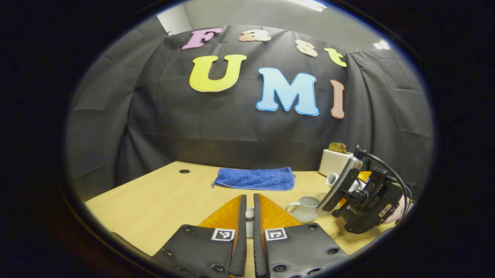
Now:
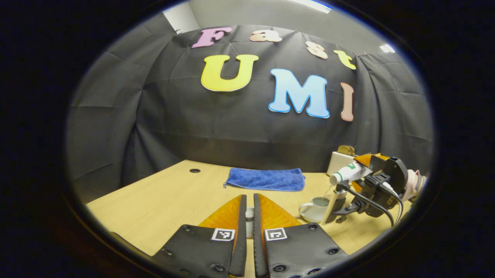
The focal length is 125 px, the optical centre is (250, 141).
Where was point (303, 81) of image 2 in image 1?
[292, 79]
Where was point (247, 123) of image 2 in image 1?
[235, 123]
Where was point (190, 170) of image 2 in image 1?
[180, 171]
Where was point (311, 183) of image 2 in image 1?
[302, 181]
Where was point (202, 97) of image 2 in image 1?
[190, 97]
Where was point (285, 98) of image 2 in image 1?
[273, 96]
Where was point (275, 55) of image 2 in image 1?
[263, 55]
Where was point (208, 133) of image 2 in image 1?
[196, 133]
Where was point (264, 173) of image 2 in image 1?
[253, 173]
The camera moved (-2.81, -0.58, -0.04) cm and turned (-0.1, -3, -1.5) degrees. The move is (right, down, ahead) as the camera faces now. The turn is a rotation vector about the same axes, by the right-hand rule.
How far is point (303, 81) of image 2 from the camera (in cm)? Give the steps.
In image 1: (292, 79)
Lens distortion: too large to triangulate
Depth ≈ 66.2 cm
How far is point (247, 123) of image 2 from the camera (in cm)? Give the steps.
In image 1: (235, 123)
Lens distortion: small
Without the rotation = (235, 123) rotated by (0.1, 3, 1.5) degrees = (242, 123)
Disparity in x = 242 - 247 = -5 px, too small to triangulate
Depth ≈ 68.8 cm
